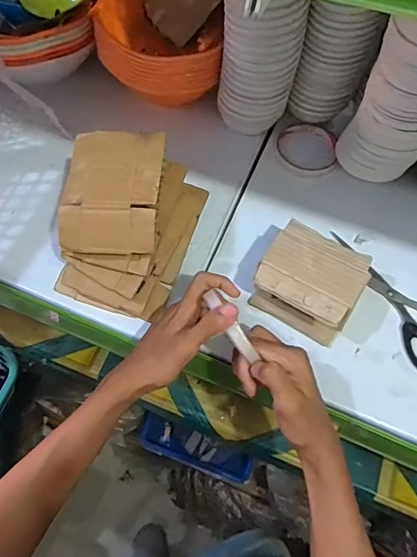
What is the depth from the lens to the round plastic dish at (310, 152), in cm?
60.6
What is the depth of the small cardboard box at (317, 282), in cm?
49.1
